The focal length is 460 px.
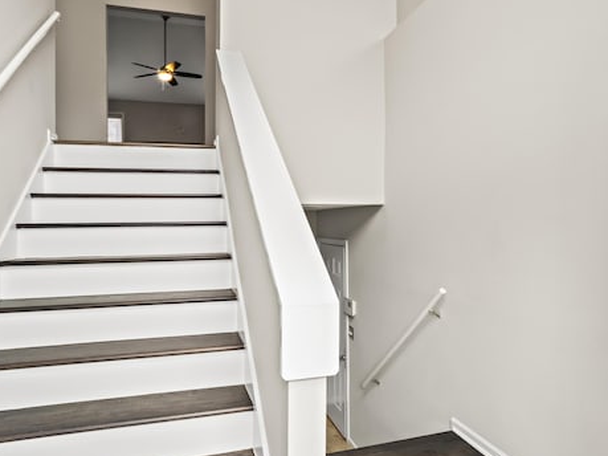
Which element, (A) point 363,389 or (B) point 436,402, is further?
(A) point 363,389

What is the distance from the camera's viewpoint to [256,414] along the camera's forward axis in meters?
1.60

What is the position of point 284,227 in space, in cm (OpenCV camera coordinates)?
(-6, 0, 145)

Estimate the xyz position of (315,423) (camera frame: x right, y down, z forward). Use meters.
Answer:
(0.03, 0.53, 1.23)

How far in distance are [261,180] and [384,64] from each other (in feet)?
6.82

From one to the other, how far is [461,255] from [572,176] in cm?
77

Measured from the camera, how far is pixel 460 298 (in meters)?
2.35

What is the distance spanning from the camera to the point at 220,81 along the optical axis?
2.76 meters

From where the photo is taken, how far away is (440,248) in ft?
8.34

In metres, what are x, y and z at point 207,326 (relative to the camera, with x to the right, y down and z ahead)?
(-0.43, 0.44, 2.03)

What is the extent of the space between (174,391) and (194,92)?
7361 mm

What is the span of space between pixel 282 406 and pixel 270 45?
257 cm

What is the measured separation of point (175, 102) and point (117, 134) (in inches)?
50.1

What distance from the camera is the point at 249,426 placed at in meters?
1.63

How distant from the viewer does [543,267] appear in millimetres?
1796

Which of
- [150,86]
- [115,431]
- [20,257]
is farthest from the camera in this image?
[150,86]

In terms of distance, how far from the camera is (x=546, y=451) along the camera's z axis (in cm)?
178

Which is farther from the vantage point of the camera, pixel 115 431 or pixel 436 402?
pixel 436 402

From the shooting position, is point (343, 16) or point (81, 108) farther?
point (81, 108)

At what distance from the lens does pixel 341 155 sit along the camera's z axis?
10.7 feet

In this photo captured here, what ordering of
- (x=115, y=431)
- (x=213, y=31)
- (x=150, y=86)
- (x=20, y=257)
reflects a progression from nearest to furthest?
(x=115, y=431) < (x=20, y=257) < (x=213, y=31) < (x=150, y=86)

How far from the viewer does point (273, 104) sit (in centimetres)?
316

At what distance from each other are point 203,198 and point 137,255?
0.50m
